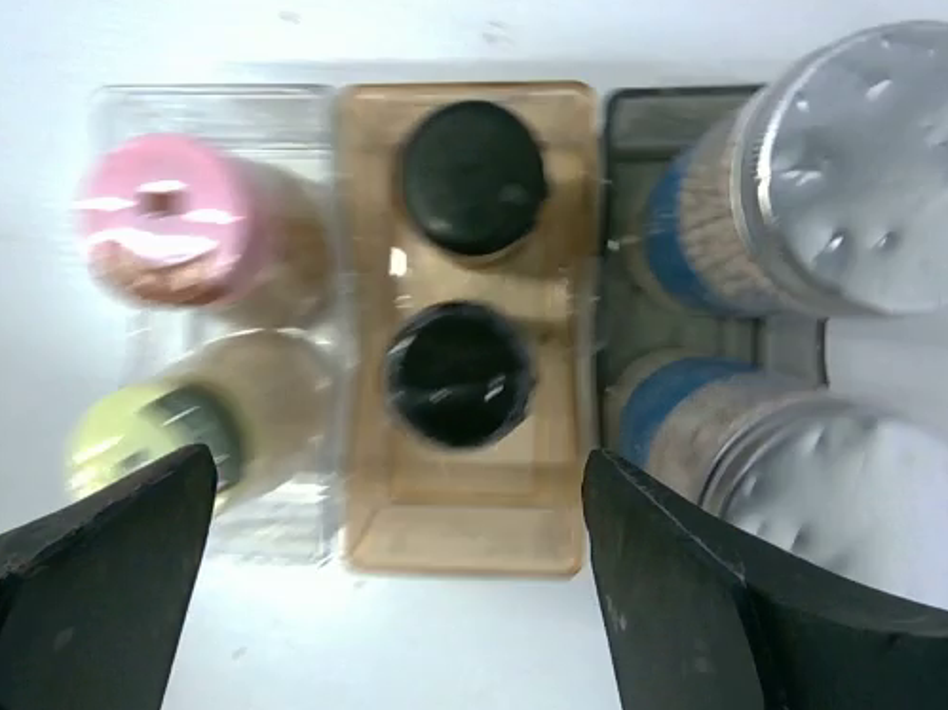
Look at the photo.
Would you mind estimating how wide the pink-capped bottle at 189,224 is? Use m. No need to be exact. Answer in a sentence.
The pink-capped bottle at 189,224 is roughly 0.04m across.
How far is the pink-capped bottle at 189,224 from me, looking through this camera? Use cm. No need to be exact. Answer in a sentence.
The z-distance from the camera to the pink-capped bottle at 189,224 is 20cm.
